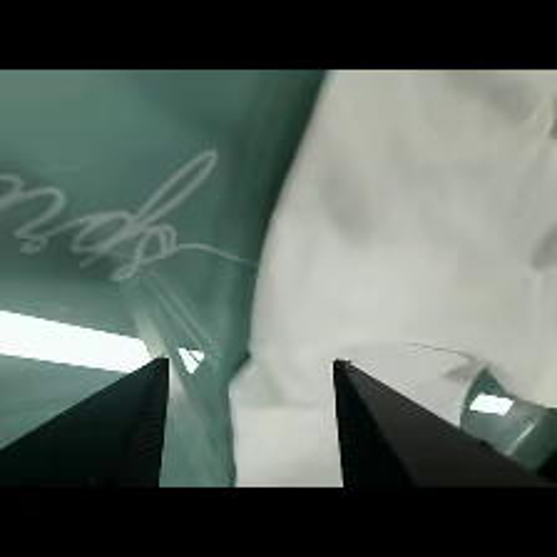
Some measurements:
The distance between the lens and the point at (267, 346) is 9 inches.
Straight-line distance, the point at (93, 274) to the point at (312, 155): 3 inches.
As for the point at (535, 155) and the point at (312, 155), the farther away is the point at (535, 155).
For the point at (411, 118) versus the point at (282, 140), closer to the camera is the point at (282, 140).
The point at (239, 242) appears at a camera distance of 8 inches.
